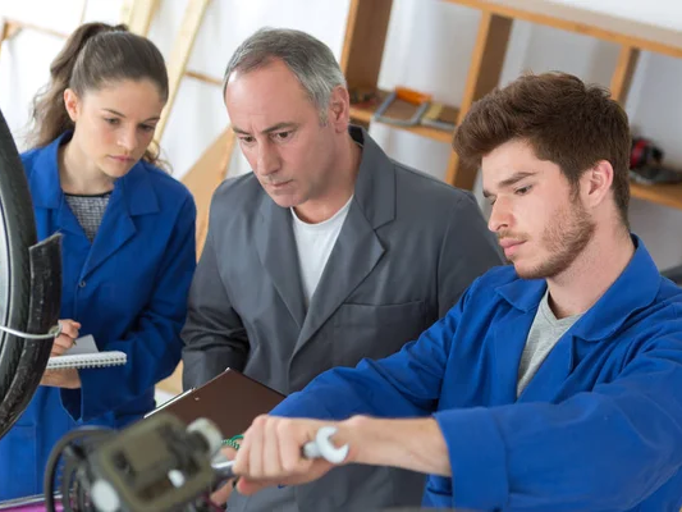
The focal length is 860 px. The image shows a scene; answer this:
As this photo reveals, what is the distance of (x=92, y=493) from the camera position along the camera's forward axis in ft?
1.82

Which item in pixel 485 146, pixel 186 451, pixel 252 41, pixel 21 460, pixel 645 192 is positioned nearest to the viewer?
pixel 186 451

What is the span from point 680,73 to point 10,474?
87.7 inches

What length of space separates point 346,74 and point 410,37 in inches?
13.0

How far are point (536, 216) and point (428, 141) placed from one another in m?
2.02

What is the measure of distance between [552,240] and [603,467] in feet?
1.20

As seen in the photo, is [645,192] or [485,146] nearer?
[485,146]

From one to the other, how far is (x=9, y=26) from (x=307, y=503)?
266 cm

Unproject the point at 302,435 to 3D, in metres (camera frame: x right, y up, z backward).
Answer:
(-0.04, -0.16, -0.78)

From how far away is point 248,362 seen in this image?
1.65 metres

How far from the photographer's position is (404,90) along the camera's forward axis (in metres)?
2.94

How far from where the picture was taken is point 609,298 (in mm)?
1088

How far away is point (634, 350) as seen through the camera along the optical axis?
1.03m

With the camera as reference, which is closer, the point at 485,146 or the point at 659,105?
the point at 485,146

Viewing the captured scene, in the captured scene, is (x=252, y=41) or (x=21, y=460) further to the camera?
(x=21, y=460)

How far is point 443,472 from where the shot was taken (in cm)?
83

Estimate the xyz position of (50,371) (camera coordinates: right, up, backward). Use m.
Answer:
(-0.54, -0.21, -1.59)

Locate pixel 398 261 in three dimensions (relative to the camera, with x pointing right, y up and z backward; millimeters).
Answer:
(107, -11, -1589)

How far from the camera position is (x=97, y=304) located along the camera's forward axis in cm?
174

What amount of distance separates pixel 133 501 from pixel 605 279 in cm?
78

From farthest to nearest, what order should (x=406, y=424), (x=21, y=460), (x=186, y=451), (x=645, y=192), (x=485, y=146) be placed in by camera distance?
1. (x=645, y=192)
2. (x=21, y=460)
3. (x=485, y=146)
4. (x=406, y=424)
5. (x=186, y=451)

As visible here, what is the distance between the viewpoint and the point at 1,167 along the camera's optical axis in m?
0.80

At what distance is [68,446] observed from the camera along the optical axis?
2.18 ft
